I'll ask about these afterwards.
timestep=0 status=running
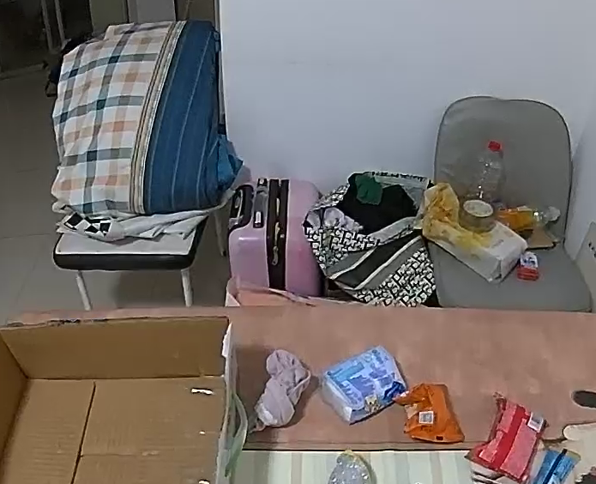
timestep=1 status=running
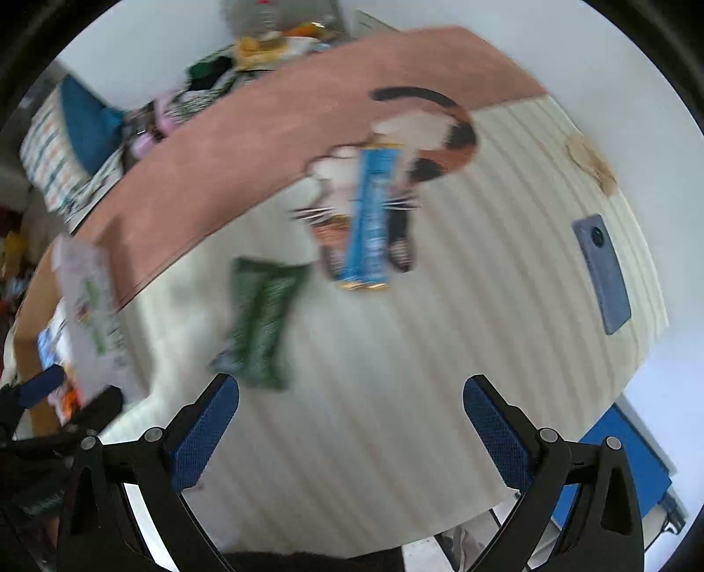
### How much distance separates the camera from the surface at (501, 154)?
Maybe 0.275 m.

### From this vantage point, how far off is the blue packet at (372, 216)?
Roughly 0.257 m.

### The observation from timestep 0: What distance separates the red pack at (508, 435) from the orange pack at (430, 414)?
Roughly 0.101 m in a straight line.

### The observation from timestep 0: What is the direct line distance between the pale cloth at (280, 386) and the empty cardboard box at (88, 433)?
My estimate is 0.260 m.

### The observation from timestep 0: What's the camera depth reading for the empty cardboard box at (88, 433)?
The camera is 0.610 m from the empty cardboard box at (88, 433).

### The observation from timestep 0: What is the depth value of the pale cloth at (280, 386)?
It's about 0.617 m away.

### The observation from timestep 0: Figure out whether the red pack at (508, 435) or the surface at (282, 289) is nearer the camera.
The red pack at (508, 435) is closer.

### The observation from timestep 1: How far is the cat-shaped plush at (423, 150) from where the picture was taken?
The camera is 0.283 m from the cat-shaped plush at (423, 150).

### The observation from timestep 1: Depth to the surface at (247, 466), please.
About 0.257 m.

